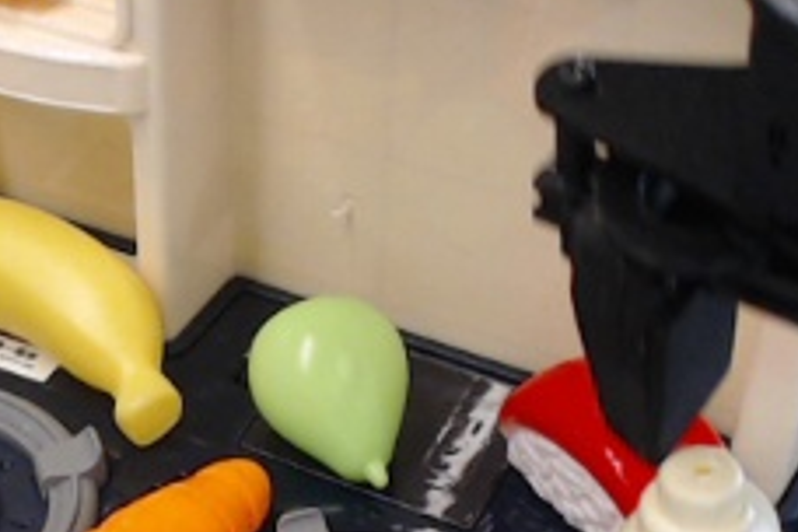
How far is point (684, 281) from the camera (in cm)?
32.2
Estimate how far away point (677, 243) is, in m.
0.320
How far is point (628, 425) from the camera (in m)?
0.349
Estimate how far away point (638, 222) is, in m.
0.319
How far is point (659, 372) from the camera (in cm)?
33.8
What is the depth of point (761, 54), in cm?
27.6
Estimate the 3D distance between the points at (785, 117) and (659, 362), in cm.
6.2
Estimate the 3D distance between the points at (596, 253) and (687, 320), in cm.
2.7
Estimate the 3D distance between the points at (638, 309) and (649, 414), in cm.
2.5
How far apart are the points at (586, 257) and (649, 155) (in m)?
0.021
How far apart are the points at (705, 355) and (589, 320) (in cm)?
3.1
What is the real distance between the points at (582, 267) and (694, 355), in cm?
3.5
